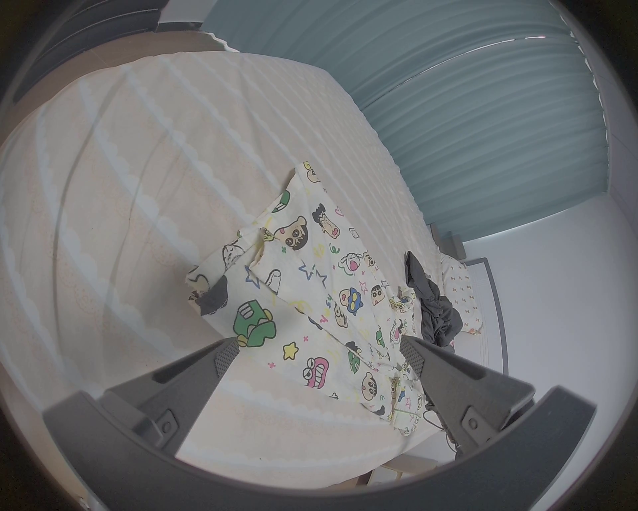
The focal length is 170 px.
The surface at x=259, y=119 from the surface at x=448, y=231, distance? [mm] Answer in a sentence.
The actual distance between the surface at x=259, y=119 and the surface at x=448, y=231 is close to 2050 millimeters.
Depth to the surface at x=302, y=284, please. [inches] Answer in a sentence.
The range from the camera to the surface at x=302, y=284 is 8.1 inches.
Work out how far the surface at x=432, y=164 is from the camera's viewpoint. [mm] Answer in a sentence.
Seen from the camera, the surface at x=432, y=164 lies at a depth of 1136 millimeters.
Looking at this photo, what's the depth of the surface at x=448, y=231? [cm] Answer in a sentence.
From the lens, the surface at x=448, y=231 is about 160.4 centimeters away.
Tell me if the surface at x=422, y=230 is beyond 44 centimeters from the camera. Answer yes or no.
yes
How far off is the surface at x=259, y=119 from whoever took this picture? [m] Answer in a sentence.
Along the camera's viewing axis, the surface at x=259, y=119 is 0.244 meters out.
